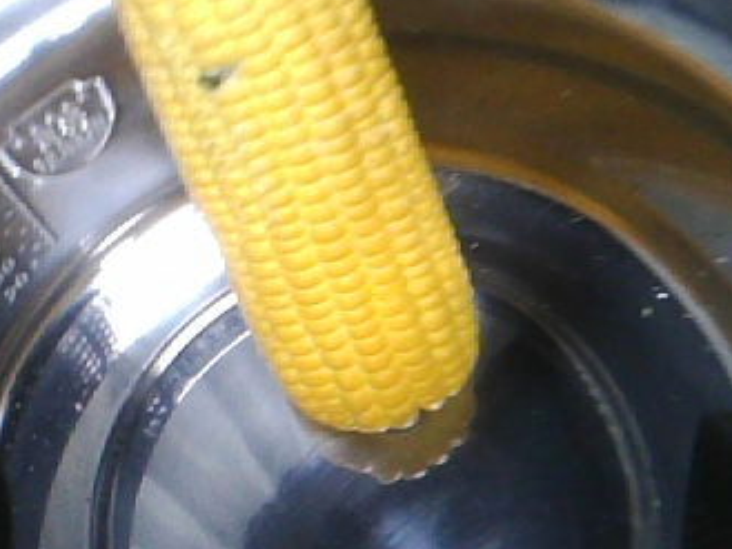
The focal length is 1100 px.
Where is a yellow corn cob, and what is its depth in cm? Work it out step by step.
Pixel: (245, 12)
Endpoints: (154, 108), (372, 22)
Span in the image = √((372 - 154)² + (108 - 22)²) = 234 px
Physical span ≈ 4.4 cm
Depth = focal length × physical span / span in the image = 1100 × 4.4 / 234 = 20.7 cm
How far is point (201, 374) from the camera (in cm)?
28.0
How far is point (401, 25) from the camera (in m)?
0.24
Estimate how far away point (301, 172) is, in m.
0.20
